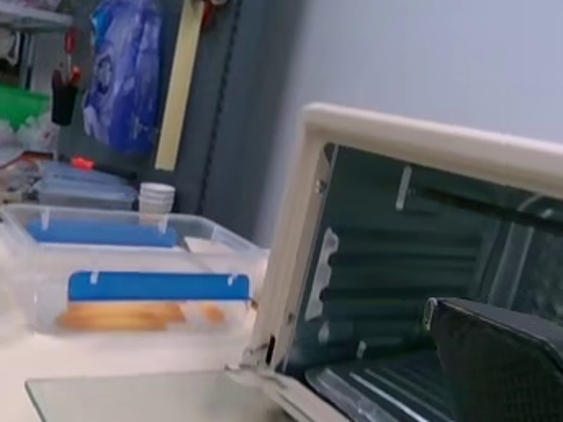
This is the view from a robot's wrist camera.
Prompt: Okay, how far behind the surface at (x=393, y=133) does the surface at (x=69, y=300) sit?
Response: 4.9 inches

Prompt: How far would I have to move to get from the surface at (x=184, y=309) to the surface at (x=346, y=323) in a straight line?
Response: 7.5 inches

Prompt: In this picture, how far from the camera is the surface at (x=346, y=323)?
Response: 15.9 inches

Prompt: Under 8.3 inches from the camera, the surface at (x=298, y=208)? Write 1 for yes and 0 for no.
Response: 0

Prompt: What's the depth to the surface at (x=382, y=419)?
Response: 13.9 inches

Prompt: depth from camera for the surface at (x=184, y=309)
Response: 21.6 inches

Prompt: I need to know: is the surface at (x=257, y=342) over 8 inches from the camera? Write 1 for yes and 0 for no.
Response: 1

